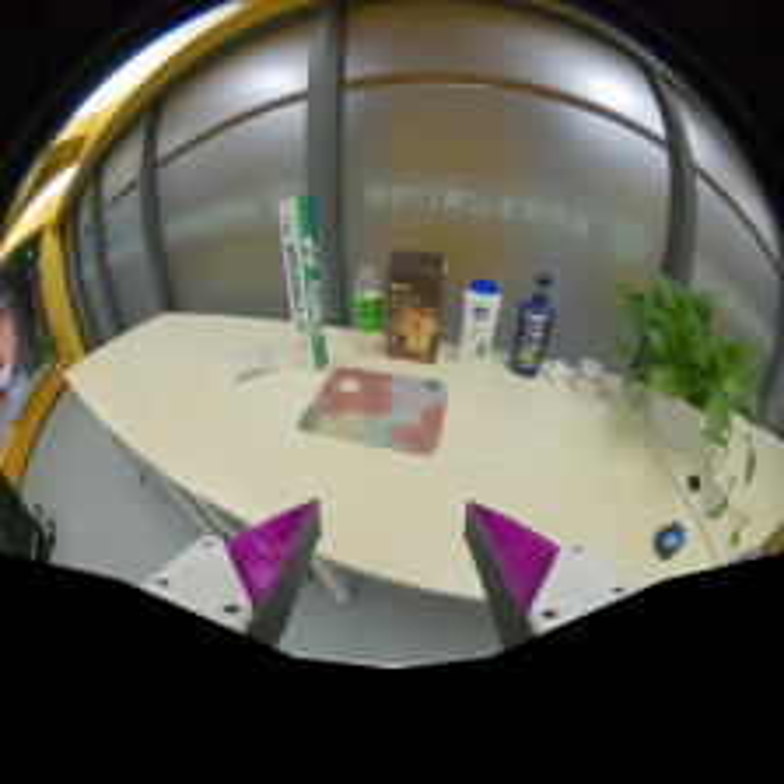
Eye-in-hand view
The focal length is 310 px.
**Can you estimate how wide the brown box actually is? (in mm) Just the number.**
120

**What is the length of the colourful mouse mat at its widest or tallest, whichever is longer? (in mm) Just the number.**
257

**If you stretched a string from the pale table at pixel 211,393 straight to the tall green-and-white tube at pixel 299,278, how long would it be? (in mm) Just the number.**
335

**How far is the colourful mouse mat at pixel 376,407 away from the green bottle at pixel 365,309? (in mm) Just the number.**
231

